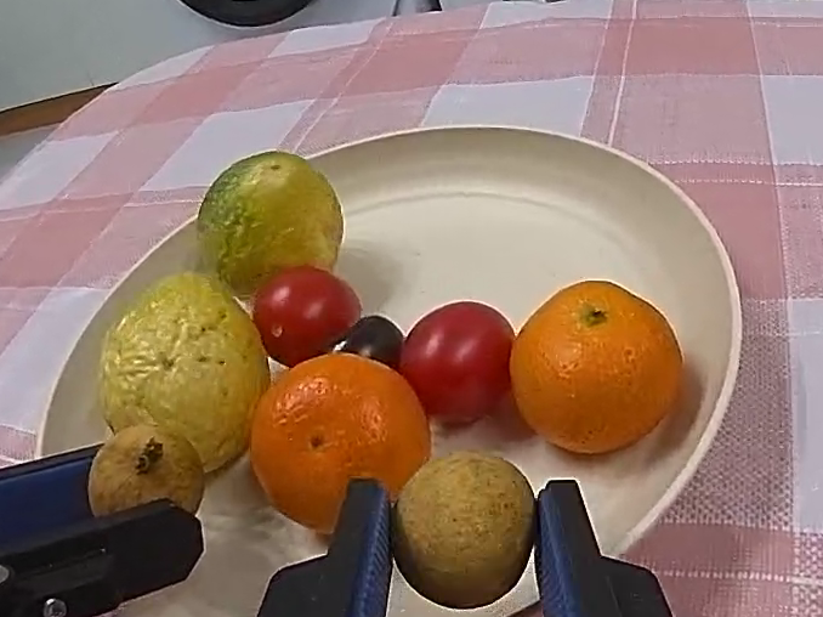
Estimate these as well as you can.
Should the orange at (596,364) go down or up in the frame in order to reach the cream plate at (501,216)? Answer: up
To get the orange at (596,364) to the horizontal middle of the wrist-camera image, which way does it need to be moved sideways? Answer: left
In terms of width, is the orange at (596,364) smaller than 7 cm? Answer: yes
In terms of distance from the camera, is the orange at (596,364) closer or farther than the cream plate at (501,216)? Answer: closer
